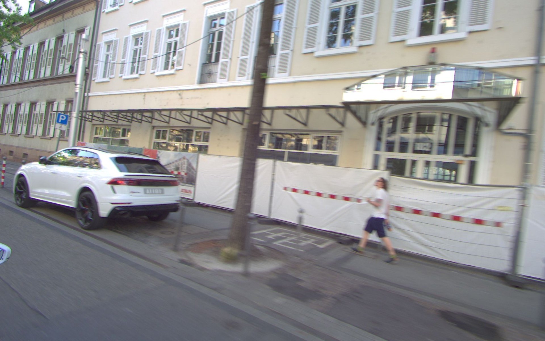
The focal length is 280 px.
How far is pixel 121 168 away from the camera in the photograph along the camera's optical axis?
595 cm

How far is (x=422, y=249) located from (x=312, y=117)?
16.2 ft

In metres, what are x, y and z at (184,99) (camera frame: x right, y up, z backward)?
(-4.05, 3.41, -12.63)

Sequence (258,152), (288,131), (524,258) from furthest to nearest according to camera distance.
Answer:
(288,131), (524,258), (258,152)

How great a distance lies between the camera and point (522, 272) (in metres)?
5.73

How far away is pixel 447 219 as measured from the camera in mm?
6361

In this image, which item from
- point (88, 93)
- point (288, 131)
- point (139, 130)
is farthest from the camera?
point (88, 93)

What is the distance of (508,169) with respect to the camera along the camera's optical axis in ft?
21.8

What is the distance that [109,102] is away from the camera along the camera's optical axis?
1571cm

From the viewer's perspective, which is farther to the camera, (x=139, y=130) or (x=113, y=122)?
(x=113, y=122)

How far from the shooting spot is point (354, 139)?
8.51 metres

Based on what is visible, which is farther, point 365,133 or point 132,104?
point 132,104

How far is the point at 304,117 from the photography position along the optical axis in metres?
9.45

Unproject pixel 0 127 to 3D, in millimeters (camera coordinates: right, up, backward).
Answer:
(-23768, 4233, -24332)

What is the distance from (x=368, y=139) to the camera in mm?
8337

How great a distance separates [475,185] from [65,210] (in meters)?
10.6

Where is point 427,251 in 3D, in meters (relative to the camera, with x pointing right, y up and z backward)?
(3.65, -1.67, -6.66)

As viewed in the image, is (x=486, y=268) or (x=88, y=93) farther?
(x=88, y=93)

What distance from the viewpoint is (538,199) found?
18.5 ft

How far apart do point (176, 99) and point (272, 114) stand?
17.5 ft

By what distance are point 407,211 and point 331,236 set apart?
230cm

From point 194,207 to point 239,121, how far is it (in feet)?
11.8

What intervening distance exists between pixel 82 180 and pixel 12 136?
24.4 metres
